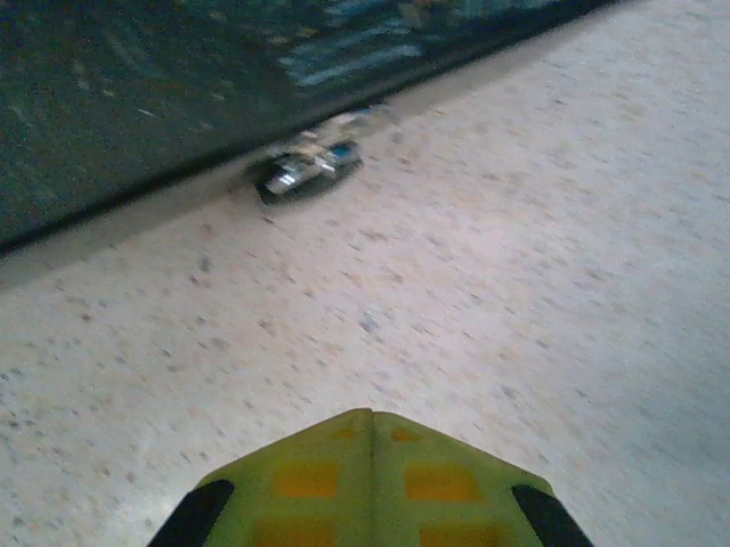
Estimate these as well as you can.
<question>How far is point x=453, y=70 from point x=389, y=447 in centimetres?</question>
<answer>15.3</answer>
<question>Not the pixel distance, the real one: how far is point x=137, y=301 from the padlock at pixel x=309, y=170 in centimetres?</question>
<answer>7.5</answer>
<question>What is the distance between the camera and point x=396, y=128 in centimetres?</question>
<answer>17.0</answer>
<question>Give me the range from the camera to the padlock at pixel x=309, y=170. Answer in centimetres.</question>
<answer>16.2</answer>
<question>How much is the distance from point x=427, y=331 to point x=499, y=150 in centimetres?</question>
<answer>8.0</answer>
